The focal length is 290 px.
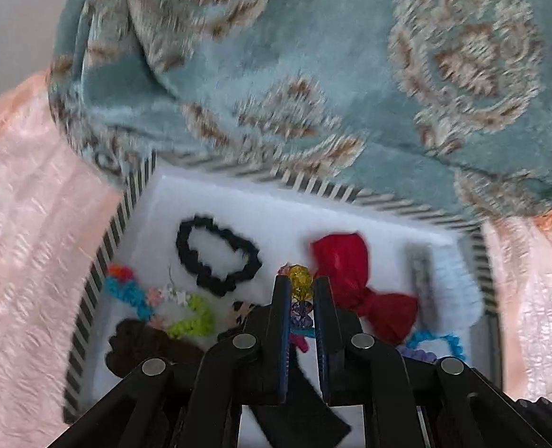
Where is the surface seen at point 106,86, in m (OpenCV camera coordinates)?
(-0.182, -0.142, 0.245)

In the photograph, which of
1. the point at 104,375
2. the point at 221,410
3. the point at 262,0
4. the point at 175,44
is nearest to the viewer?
the point at 221,410

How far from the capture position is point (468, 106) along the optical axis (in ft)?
0.86

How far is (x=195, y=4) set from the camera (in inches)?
8.93

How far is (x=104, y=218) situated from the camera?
0.754 ft

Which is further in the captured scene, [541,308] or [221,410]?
[541,308]

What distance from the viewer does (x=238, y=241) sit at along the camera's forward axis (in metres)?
0.23

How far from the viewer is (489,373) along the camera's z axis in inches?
7.24

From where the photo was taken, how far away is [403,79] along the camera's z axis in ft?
0.83

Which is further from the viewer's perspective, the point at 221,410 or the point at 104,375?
the point at 104,375

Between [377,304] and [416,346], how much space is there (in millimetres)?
56

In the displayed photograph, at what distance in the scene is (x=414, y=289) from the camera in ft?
0.78

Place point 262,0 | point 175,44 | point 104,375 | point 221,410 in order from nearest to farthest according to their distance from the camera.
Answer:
1. point 221,410
2. point 104,375
3. point 262,0
4. point 175,44

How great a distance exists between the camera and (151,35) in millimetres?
219

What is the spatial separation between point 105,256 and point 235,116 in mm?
186

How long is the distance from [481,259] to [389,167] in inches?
5.47

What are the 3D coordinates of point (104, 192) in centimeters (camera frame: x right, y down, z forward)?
(-16.3, -2.8, 24.2)

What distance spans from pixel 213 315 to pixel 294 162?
6.26 inches

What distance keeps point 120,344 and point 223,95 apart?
24.9 centimetres

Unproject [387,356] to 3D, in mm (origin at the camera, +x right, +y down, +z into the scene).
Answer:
(29, 36, 68)

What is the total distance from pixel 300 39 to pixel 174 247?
22.3 cm

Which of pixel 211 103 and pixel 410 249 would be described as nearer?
pixel 410 249

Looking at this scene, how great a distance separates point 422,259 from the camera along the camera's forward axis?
0.23m
